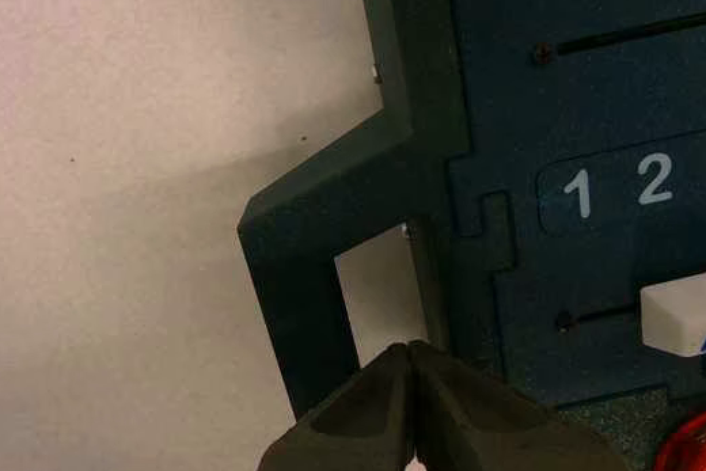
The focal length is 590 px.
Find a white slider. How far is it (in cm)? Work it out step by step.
Pixel: (694, 312)
Endpoints: (685, 276), (704, 354)
Span in the image = sqrt((704 - 685)^2 + (354 - 276)^2) = 80 px
Actual span ≈ 1.6 cm
Distance = focal length * actual span / span in the image = 590 * 1.6 / 80 = 11.8 cm
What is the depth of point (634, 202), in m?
0.116
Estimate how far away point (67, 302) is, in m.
0.209
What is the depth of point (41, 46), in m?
0.176
